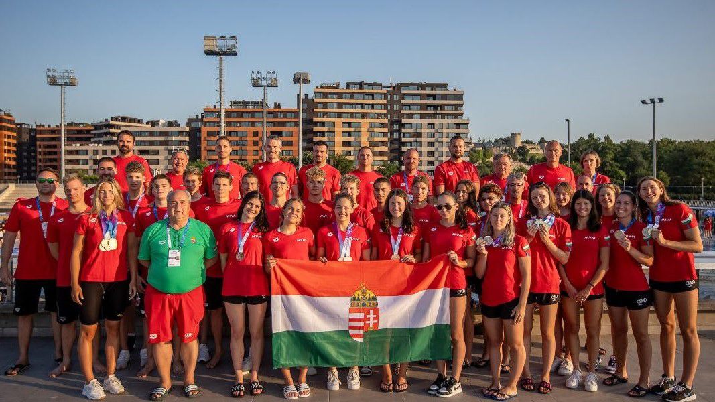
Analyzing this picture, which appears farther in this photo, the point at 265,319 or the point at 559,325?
the point at 265,319

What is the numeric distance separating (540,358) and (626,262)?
74.3 inches

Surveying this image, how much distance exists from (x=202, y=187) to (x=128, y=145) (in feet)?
4.16

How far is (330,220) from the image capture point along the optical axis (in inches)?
261

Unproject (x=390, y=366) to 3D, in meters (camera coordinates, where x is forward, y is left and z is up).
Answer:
(6.29, -0.39, -1.98)

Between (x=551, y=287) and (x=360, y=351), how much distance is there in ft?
7.28

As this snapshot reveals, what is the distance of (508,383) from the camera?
5.58 meters

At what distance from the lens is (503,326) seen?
5707 mm

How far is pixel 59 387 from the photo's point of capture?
588 centimetres

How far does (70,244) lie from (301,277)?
273 centimetres

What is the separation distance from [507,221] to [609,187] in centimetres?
150

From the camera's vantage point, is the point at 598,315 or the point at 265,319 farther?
the point at 265,319

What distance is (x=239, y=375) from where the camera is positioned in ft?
18.7

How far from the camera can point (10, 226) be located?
20.8 ft

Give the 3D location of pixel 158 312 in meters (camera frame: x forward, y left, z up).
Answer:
(5.47, 2.08, -1.17)

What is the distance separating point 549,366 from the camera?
5.71 m

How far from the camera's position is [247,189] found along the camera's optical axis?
6.96 m

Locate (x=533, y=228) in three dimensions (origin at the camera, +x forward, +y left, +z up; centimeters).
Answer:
(562, -190, -29)

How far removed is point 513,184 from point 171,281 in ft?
13.9

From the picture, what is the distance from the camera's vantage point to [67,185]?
19.5 feet
